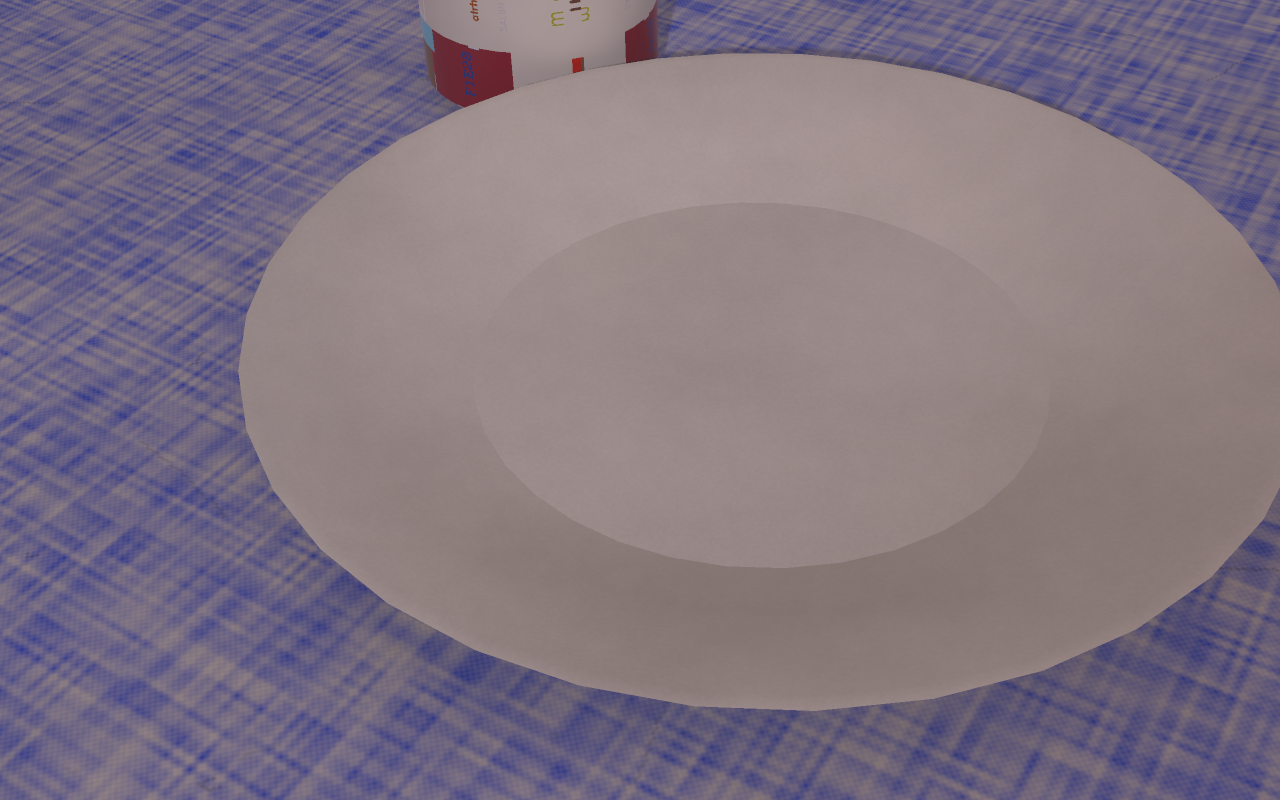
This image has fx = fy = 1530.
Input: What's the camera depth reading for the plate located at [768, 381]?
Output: 33.5 centimeters
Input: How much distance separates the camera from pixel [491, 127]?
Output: 39.2 centimeters
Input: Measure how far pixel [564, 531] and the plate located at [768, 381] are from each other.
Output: 6.3 centimeters
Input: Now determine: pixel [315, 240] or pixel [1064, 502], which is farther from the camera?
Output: pixel [315, 240]
